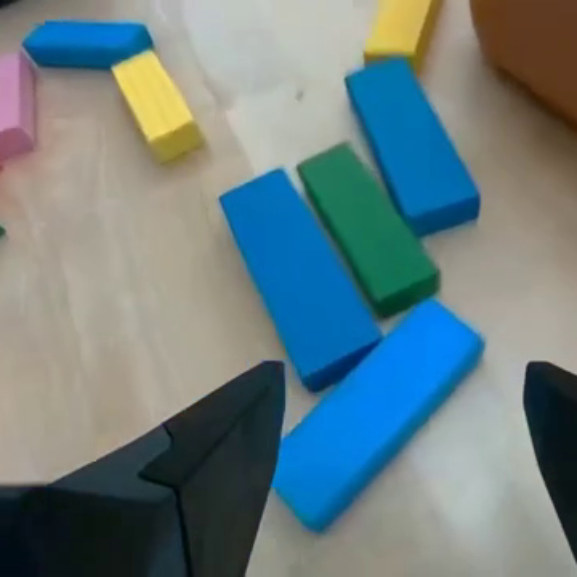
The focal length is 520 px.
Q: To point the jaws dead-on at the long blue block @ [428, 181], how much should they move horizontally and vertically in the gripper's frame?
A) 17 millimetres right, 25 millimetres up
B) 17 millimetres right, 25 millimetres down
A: A
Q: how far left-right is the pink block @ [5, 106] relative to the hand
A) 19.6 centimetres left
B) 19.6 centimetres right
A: A
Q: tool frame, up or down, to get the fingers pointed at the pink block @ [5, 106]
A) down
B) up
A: B
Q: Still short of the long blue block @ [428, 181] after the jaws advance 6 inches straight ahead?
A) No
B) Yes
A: A
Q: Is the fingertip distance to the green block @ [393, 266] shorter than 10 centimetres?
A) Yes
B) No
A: A
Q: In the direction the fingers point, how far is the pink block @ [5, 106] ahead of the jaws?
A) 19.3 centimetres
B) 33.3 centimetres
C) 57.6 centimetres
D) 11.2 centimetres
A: A
